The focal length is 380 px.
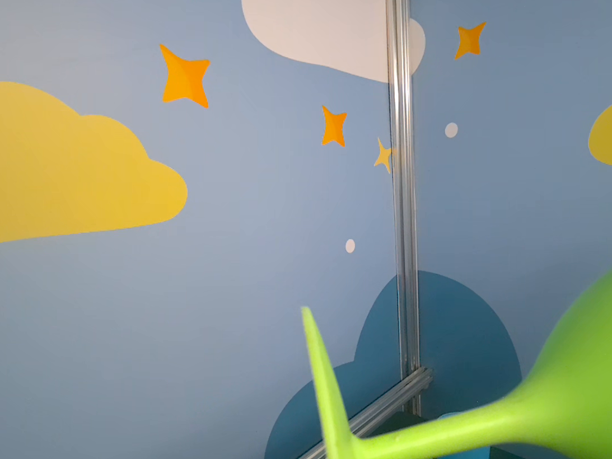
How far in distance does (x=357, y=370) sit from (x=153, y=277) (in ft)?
1.477

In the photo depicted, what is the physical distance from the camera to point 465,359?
0.758 metres

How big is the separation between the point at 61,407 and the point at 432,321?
0.675 meters

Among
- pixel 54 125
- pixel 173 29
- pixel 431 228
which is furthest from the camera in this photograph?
pixel 431 228

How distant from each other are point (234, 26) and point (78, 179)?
268 mm

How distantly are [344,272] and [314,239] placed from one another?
99 millimetres

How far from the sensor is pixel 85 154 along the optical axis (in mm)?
445

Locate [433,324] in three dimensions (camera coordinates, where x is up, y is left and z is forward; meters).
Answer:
(-0.203, -0.292, 0.808)

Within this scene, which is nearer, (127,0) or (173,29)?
(127,0)

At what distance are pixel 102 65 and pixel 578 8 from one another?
62.8 cm

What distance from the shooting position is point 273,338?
604 mm

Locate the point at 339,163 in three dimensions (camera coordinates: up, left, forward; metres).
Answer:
(0.102, -0.063, 0.692)

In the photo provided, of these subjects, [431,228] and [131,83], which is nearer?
[131,83]

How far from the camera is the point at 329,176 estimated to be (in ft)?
2.223

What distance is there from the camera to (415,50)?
762 millimetres

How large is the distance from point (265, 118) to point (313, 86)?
0.111m

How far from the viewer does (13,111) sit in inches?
16.12

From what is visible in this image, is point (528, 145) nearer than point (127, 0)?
No

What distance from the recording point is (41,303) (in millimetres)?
413

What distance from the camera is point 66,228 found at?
1.413ft

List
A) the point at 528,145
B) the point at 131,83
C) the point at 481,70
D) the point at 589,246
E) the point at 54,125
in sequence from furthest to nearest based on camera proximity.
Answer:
the point at 481,70 > the point at 528,145 > the point at 589,246 > the point at 131,83 > the point at 54,125

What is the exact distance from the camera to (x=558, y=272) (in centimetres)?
60.7

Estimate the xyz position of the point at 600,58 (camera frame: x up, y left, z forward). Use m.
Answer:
(0.230, -0.430, 0.547)
